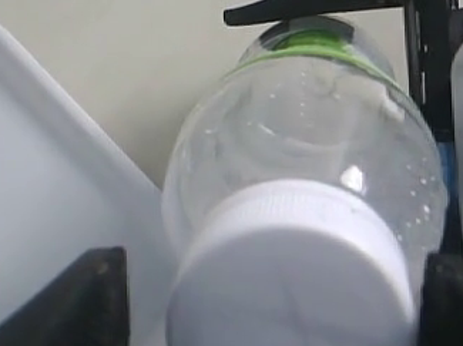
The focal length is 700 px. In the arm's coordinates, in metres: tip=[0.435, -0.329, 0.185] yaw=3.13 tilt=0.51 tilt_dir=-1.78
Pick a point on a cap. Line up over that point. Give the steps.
Cap: pixel (294, 326)
Going straight down, the gripper lands at: (285, 303)
Error right in the image ≈ -0.001 m
Error up in the image ≈ 0.000 m
Image right, in the arm's axes = (cos(yaw), sin(yaw)) = (cos(3.13), sin(3.13)) = (-1.000, 0.012)
Image up, in the arm's axes = (-sin(yaw), cos(yaw)) = (-0.012, -1.000)
Move = error right × image right + error up × image up = -0.001 × (-1.000, 0.012) + 0.000 × (-0.012, -1.000) = (0.001, 0.000) m
Goal = tip + move = (0.435, -0.329) + (0.001, 0.000) = (0.436, -0.329) m
Distance to move = √(0.001² + 0.000²) = 0.001 m
Lined up before the move (within 0.02 m)? 0.001 < 0.02, so yes
